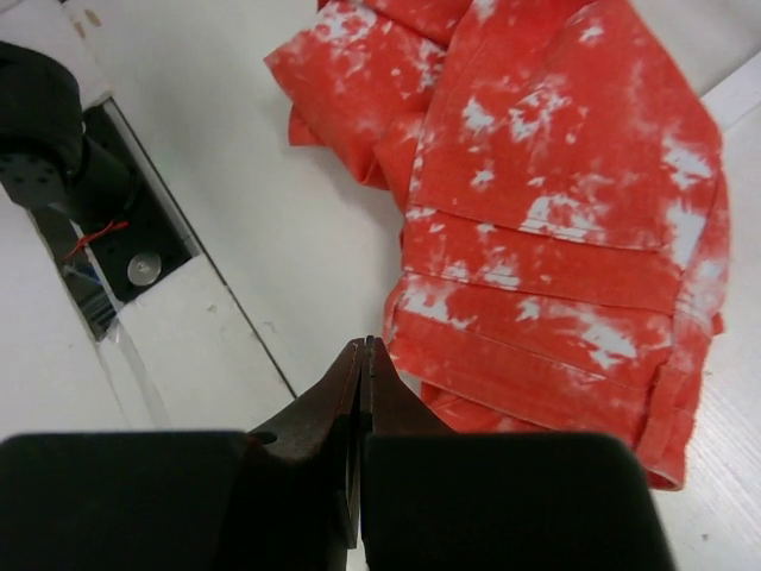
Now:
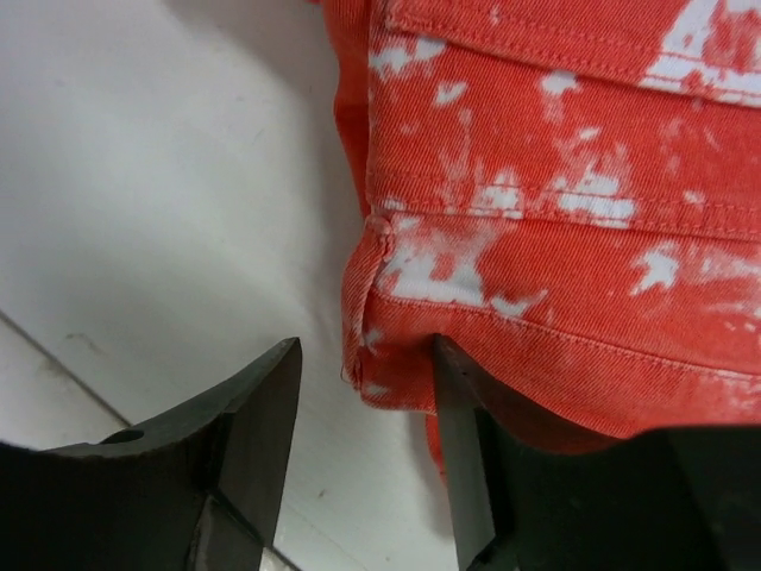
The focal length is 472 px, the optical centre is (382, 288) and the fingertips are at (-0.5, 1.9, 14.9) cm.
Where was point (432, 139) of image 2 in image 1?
[427, 244]
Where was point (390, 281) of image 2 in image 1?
[404, 303]
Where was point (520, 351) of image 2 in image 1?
[463, 345]
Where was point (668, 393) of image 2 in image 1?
[536, 371]
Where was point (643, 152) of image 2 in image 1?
[524, 258]
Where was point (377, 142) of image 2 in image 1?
[405, 244]
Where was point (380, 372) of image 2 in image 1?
[397, 348]
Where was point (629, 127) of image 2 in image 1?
[518, 247]
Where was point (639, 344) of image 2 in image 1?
[520, 345]
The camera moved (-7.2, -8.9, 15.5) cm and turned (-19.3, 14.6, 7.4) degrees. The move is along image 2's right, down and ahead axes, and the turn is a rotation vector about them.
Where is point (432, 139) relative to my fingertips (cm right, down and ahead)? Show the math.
Same point in image 1: (427, 244)
Lens distortion: small
Without the rotation = (427, 244) rotated by (19.3, -14.6, -7.4) degrees = (286, 72)
Parallax in x = 286 - 432 = -146 px
Pixels from centre = 286 - 382 = -96 px
Depth = (focal length × move right - pixels from centre × move ahead) / parallax = (472 × (-7.2) - (-96) × 15.5) / (-146) = (-3398.4 - (-1488)) / (-146) = -1910.4 / (-146) = 13.1 cm
Right of the camera = (x - centre x) × depth / focal length = (432 - 382) × 13.1 / 472 = 1.4 cm
Down from the camera = (y - centre y) × depth / focal length = (139 - 288) × 13.1 / 472 = -4.1 cm
Offset = (right, down, depth) - fingertips = (1.4, -4.1, 13.1) - (-0.5, 1.9, 14.9) = (1.9, -6.0, -1.8) cm
Would closing now pinch that exact spot? no
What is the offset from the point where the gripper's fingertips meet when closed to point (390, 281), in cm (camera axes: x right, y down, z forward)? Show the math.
Same point in image 1: (404, 303)
Lens distortion: small
Without the rotation = (404, 303) rotated by (19.3, -14.6, -7.4) degrees = (270, 142)
Parallax in y = 142 - 281 = -139 px
Pixels from centre = 142 - 288 = -146 px
Depth = (focal length × move down - pixels from centre × move ahead) / parallax = (472 × (-8.9) - (-146) × 15.5) / (-139) = (-4200.8 - (-2263)) / (-139) = -1937.8 / (-139) = 13.9 cm
Right of the camera = (x - centre x) × depth / focal length = (390 - 382) × 13.9 / 472 = 0.2 cm
Down from the camera = (y - centre y) × depth / focal length = (281 - 288) × 13.9 / 472 = -0.2 cm
Offset = (right, down, depth) - fingertips = (0.2, -0.2, 13.9) - (-0.5, 1.9, 14.9) = (0.7, -2.1, -1.0) cm
Would closing now pinch that exact spot? no
